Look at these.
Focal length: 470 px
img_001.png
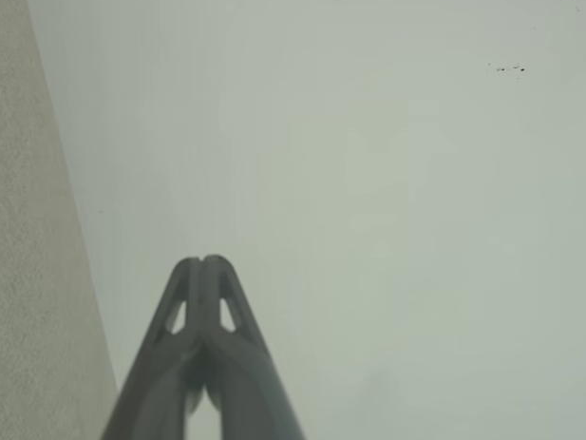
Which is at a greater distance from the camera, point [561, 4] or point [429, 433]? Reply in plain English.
For point [561, 4] versus point [429, 433], the deeper object is point [429, 433].
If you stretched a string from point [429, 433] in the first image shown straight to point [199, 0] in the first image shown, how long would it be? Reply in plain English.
A straight line from point [429, 433] in the first image shown to point [199, 0] in the first image shown would be 913mm long.
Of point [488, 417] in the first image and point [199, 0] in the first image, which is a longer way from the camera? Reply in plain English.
Seen from the camera, of point [488, 417] in the first image and point [199, 0] in the first image the further one is point [488, 417] in the first image.
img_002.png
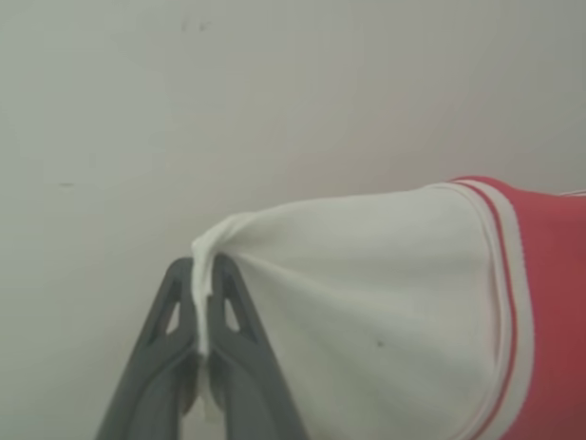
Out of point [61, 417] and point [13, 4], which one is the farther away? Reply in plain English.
Comparing how far point [61, 417] and point [13, 4] are from the camera, the farther is point [61, 417].
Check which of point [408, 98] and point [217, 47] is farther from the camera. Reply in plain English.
Given point [408, 98] and point [217, 47], the farther one from the lens is point [408, 98].
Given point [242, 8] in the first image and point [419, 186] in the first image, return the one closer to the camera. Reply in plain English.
From the camera's viewpoint, the closer of point [242, 8] in the first image and point [419, 186] in the first image is point [242, 8] in the first image.
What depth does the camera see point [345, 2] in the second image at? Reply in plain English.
From the look of it, point [345, 2] in the second image is 318mm from the camera.
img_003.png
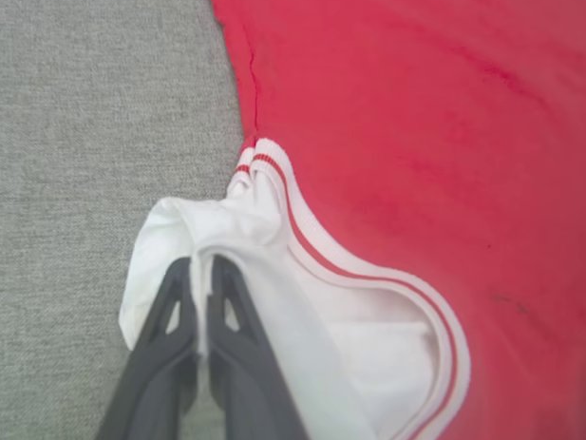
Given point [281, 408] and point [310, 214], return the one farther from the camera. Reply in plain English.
Comparing how far point [281, 408] and point [310, 214] are from the camera, the farther is point [310, 214].
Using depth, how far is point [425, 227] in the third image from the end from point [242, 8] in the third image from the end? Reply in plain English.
Measured point to point, point [425, 227] in the third image from the end and point [242, 8] in the third image from the end are 393mm apart.
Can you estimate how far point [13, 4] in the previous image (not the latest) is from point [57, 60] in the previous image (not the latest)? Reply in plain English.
The real-world distance between point [57, 60] in the previous image (not the latest) and point [13, 4] in the previous image (not the latest) is approximately 40mm.
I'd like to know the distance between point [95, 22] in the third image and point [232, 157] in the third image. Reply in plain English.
The vector from point [95, 22] in the third image to point [232, 157] in the third image has a length of 87mm.
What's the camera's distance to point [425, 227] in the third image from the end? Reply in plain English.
The z-distance from the camera to point [425, 227] in the third image from the end is 709mm.
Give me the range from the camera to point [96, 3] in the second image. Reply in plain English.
From the lens, point [96, 3] in the second image is about 277mm away.
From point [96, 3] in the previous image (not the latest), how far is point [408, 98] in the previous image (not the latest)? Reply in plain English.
The segment joining point [96, 3] in the previous image (not the latest) and point [408, 98] in the previous image (not the latest) has a length of 221mm.
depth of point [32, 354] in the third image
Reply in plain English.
The distance from the camera to point [32, 354] in the third image is 132mm.
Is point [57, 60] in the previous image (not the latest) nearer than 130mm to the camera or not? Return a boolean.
False
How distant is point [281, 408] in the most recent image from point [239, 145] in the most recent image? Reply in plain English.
Measured point to point, point [239, 145] in the most recent image and point [281, 408] in the most recent image are 136mm apart.
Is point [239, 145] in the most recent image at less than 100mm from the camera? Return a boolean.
False
